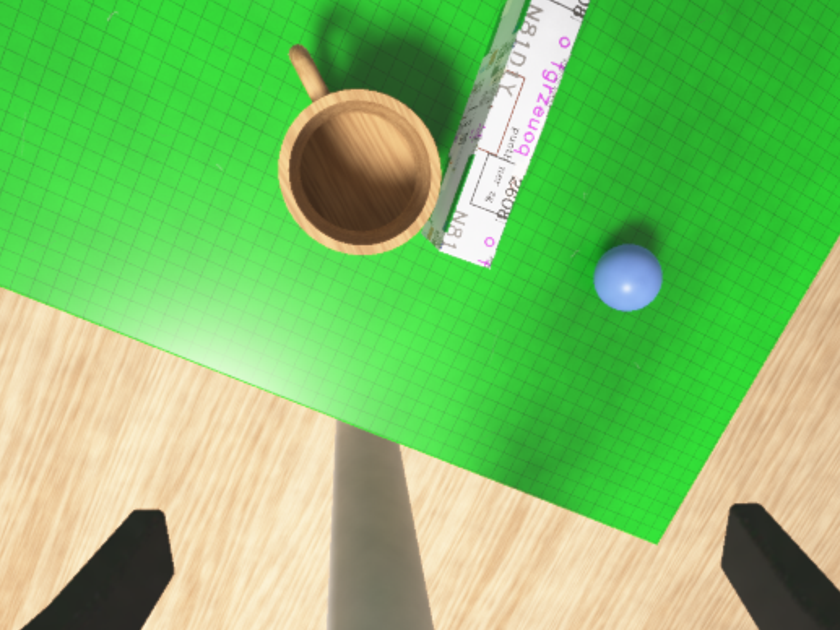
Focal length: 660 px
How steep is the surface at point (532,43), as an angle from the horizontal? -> 0 deg.
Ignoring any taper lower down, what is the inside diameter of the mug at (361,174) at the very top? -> 7.1 cm.
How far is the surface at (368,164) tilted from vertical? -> 90 deg.
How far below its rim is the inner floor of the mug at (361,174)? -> 6.9 cm.
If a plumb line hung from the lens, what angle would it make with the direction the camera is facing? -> 14 deg.
